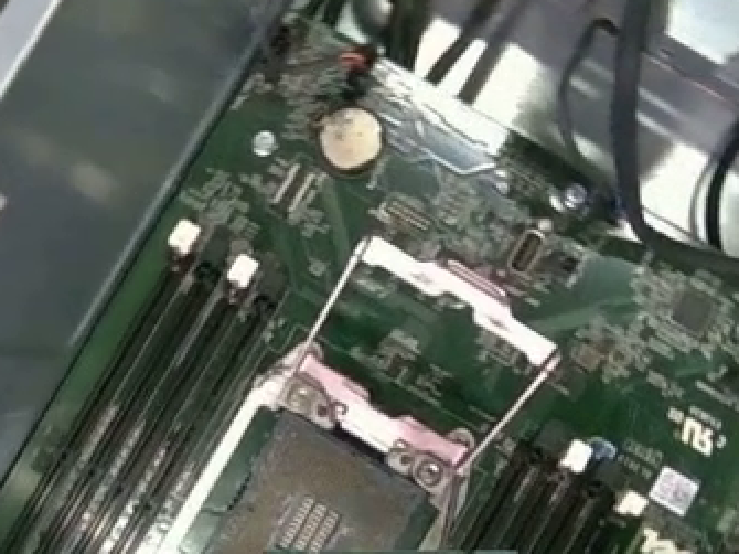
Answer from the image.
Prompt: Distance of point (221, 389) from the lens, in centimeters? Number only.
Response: 27.3

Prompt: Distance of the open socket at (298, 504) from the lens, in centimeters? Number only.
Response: 27.0

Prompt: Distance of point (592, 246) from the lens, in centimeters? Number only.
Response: 28.6

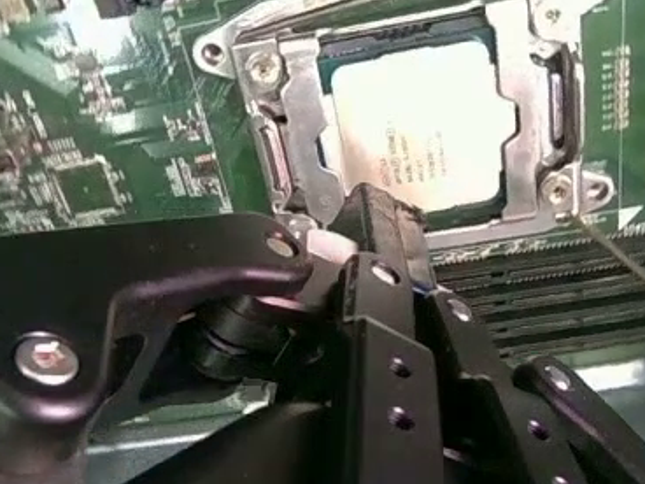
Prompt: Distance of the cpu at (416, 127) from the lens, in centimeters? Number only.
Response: 17.9

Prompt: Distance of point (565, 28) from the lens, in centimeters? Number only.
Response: 16.9

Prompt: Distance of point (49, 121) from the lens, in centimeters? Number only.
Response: 18.9

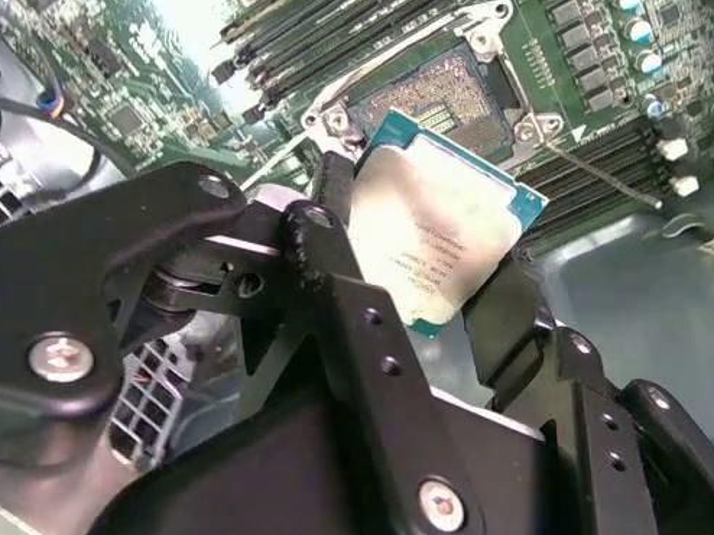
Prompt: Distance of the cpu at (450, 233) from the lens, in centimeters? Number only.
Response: 14.0

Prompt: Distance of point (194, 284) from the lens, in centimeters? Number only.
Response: 10.3

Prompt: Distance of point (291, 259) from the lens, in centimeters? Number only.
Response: 10.1

